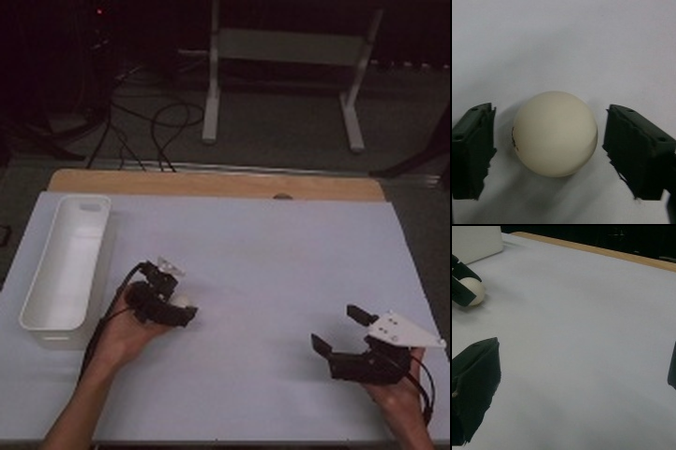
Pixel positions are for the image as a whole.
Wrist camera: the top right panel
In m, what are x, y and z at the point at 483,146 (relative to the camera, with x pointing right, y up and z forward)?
(-0.032, -0.014, 0.076)

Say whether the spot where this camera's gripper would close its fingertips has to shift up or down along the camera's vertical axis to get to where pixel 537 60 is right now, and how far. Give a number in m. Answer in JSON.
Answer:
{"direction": "up", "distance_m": 0.041}

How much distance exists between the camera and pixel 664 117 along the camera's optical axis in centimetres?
14.2

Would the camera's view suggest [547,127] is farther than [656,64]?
No

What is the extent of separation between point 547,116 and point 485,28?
88mm

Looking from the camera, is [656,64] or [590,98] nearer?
[590,98]

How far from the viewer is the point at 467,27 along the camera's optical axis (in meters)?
0.126

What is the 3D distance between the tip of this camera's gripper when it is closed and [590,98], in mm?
35

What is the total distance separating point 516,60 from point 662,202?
4.72 inches

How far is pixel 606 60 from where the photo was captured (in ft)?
0.473

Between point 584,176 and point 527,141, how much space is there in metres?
0.048

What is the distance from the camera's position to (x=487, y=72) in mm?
121

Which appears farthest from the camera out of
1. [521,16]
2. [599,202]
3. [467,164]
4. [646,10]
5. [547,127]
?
[646,10]

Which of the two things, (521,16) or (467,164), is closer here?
(467,164)

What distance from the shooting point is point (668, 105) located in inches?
5.69

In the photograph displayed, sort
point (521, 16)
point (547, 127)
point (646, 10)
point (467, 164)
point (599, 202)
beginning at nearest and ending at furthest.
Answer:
point (467, 164), point (547, 127), point (599, 202), point (521, 16), point (646, 10)

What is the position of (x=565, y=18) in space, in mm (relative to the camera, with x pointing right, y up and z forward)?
(1, 67, 147)

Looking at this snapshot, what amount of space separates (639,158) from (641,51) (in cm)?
10.0

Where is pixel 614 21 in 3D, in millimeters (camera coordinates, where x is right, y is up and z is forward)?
(36, 66, 156)

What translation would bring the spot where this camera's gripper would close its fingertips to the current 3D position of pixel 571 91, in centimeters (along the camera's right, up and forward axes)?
(1.3, 2.1, 1.7)

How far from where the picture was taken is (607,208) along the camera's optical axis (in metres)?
0.115

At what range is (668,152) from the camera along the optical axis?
2.82 inches

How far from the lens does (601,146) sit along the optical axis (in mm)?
123

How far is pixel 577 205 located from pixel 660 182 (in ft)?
0.169

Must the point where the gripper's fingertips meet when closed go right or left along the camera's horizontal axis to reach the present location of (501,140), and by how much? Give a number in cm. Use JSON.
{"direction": "left", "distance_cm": 2.7}

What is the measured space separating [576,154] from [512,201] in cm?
4.6

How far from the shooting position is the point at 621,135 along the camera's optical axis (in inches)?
3.50
